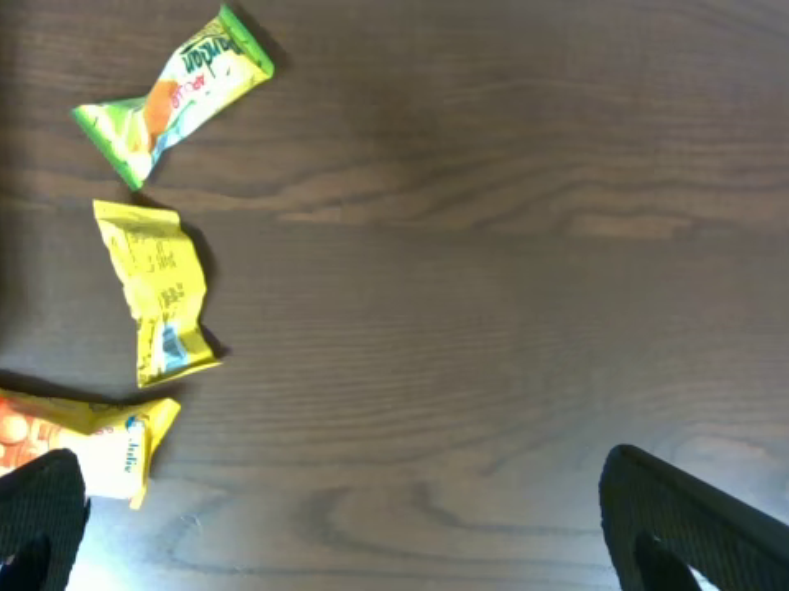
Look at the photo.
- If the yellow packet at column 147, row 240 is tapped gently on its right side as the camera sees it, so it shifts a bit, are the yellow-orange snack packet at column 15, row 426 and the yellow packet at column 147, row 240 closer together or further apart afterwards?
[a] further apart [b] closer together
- b
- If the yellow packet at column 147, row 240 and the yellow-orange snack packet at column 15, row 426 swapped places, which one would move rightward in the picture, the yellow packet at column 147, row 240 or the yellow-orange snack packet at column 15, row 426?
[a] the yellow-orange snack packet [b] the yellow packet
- a
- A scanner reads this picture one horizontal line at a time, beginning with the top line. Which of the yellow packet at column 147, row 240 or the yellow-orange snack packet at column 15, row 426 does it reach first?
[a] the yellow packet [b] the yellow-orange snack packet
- a
